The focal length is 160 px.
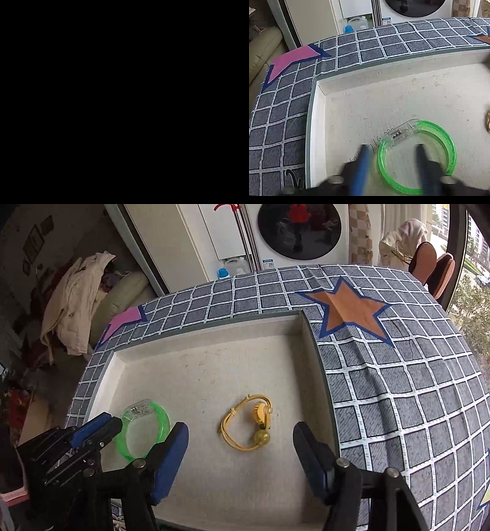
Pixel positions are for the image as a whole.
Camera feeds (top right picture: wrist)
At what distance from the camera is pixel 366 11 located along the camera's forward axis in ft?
3.684

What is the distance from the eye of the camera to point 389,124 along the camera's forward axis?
0.597ft

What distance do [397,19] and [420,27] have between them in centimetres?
92.9

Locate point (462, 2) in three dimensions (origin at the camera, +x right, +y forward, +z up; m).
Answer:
(0.734, 1.030, 0.817)

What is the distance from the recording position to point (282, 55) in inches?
14.35

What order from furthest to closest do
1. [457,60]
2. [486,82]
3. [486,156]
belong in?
[457,60]
[486,82]
[486,156]

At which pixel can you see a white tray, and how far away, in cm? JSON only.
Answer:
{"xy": [457, 85], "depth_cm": 20.1}

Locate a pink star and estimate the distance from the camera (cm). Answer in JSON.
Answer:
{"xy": [287, 58], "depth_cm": 35.0}

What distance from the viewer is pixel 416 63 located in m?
0.216

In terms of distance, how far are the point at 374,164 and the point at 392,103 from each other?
0.260ft

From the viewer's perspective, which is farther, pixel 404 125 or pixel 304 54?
pixel 304 54

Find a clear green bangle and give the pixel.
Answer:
(448, 150)

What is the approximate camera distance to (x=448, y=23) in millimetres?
328

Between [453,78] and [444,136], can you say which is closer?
[444,136]

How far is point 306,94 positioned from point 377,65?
0.404 ft

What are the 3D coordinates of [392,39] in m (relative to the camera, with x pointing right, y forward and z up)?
(0.044, 0.312, 0.118)

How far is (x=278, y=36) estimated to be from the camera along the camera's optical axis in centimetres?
83.7

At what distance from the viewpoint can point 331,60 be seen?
299 mm

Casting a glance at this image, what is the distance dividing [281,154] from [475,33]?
0.429 m

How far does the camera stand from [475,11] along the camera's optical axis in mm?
1081
